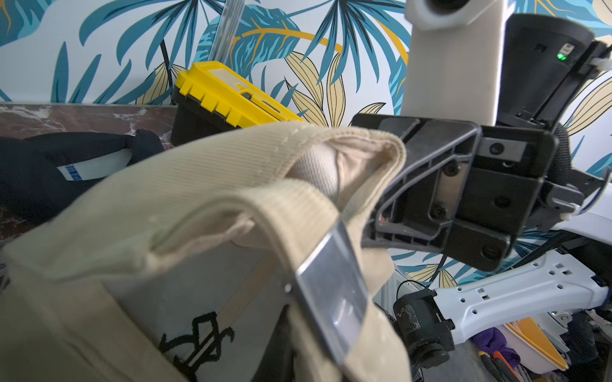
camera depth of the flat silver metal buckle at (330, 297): 0.05 meters
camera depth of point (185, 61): 0.61 meters
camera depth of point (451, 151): 0.10 meters
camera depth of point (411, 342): 0.32 meters
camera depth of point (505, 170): 0.11 meters
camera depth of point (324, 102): 0.62 meters
